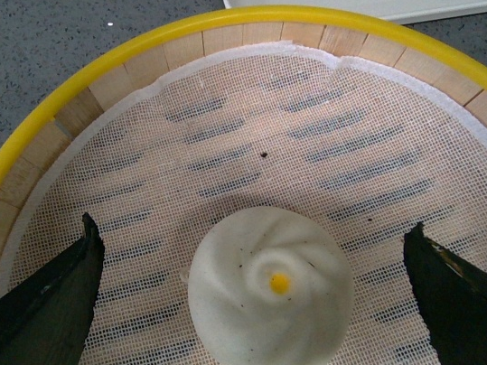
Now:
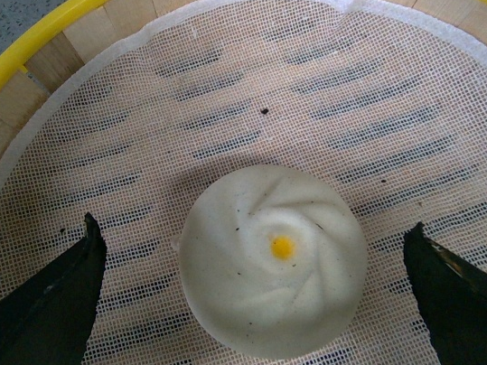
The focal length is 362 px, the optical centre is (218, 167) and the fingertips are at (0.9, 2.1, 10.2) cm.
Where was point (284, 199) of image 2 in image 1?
[281, 240]
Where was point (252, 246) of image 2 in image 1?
[254, 281]
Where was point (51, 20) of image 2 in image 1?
[79, 77]
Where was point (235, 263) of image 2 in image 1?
[238, 296]
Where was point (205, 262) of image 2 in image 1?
[212, 295]
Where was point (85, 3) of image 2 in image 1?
[108, 63]
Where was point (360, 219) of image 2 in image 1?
[349, 255]
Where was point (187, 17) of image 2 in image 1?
[195, 70]
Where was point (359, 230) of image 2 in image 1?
[346, 266]
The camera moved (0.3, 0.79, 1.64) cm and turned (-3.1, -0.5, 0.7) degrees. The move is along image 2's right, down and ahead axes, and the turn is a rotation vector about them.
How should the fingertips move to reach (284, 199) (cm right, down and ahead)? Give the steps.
In image 1: (281, 240)
Lens distortion: small
With the camera's turn undone = (281, 240) rotated by (3.1, 0.5, -0.7) degrees = (284, 219)
Disparity in y = 219 - 199 = 20 px
Pixels from centre = 219 - 167 = 52 px
Depth = (focal length · move down - pixels from centre · move ahead) / disparity = (362 · 0.79 - 52 · 1.64) / 20 = (285.98 - 85.28) / 20 = 200.7 / 20 = 10.0 cm
Right of the camera = (x - centre x) · depth / focal length = (284 - 218) · 10.0 / 362 = 1.8 cm
Down from the camera = (y - centre y) · depth / focal length = (199 - 167) · 10.0 / 362 = 0.9 cm
Offset = (right, down, depth) - fingertips = (1.8, 0.9, 10.0) - (0.9, 2.1, 10.2) = (0.9, -1.2, -0.2) cm
Would closing now pinch that exact spot? maybe
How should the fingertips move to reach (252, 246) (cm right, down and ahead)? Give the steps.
In image 1: (254, 281)
Lens distortion: small, but the point shifts too little to triangulate reliably
Depth by eye ≈ 9.3 cm
Right of the camera = (x - centre x) · depth / focal length = (252 - 218) · 9.3 / 362 = 0.9 cm
Down from the camera = (y - centre y) · depth / focal length = (246 - 167) · 9.3 / 362 = 2.0 cm
Offset = (right, down, depth) - fingertips = (0.9, 2.0, 9.3) - (0.9, 2.1, 10.2) = (0.0, -0.1, -0.9) cm
Would closing now pinch that exact spot? yes
